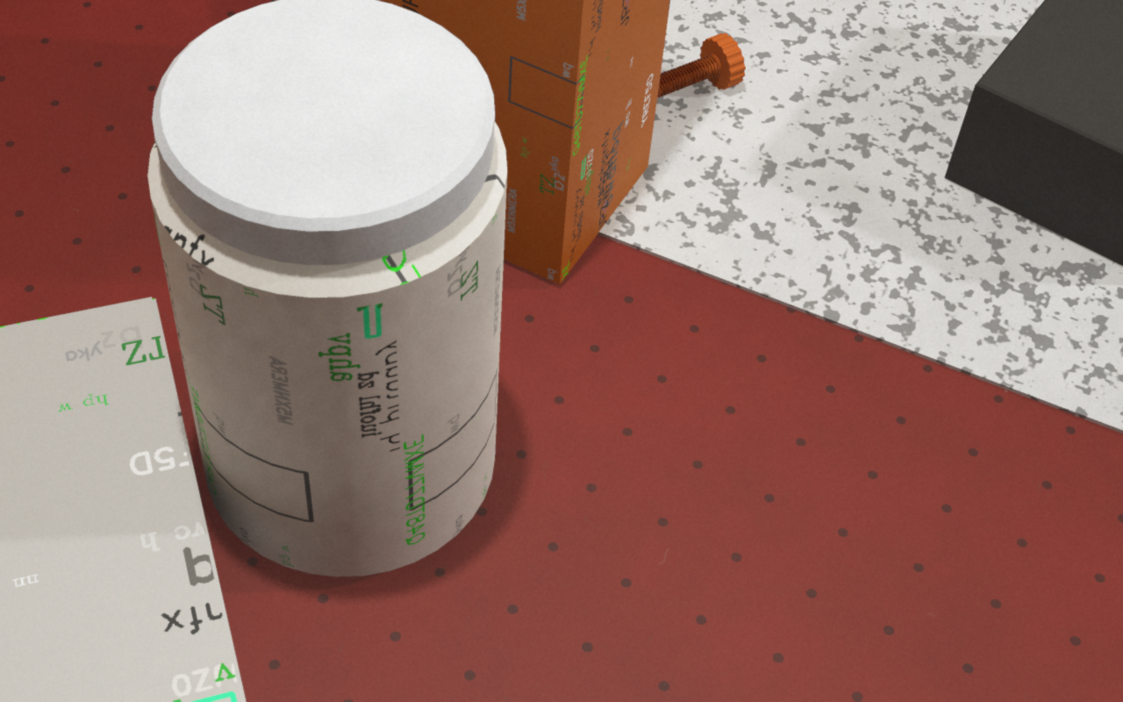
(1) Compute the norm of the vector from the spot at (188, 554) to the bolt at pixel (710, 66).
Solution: 10.5 in
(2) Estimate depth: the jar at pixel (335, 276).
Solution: 14.6 in
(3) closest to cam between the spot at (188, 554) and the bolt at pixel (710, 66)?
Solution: the spot at (188, 554)
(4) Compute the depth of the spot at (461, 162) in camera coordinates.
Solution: 14.6 in
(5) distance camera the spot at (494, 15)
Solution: 18.5 in
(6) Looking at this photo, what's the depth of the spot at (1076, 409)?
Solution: 20.5 in
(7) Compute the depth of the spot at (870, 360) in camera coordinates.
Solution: 20.9 in
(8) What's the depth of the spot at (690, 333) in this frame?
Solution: 21.0 in
